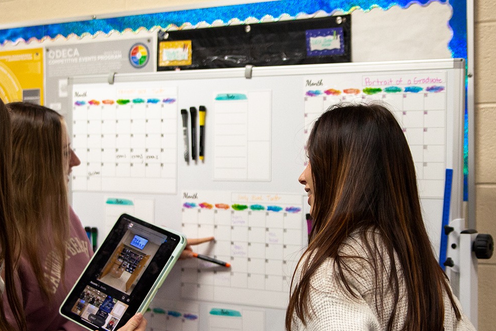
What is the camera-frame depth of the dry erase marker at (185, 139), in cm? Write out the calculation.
Edge pixels: (184, 109), (188, 164)
True size across the line of sight ≈ 15.5 cm
Size in the image = √((188 - 184)² + (164 - 109)²) = 55 px
Focal length ≈ 550 px
Depth = focal length × true size / size in the image = 550 × 15.5 / 55 = 155.0 cm
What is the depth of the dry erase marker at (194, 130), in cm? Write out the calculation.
Edge pixels: (193, 106), (195, 161)
True size across the line of sight ≈ 15.4 cm
Size in the image = √((195 - 193)² + (161 - 106)²) = 55 px
Depth = focal length × true size / size in the image = 550 × 15.4 / 55 = 154.0 cm
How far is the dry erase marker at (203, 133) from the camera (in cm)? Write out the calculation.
Edge pixels: (202, 105), (202, 162)
True size across the line of sight ≈ 15.8 cm
Size in the image = 162 - 105 = 57 px
Depth = focal length × true size / size in the image = 550 × 15.8 / 57 = 152.5 cm
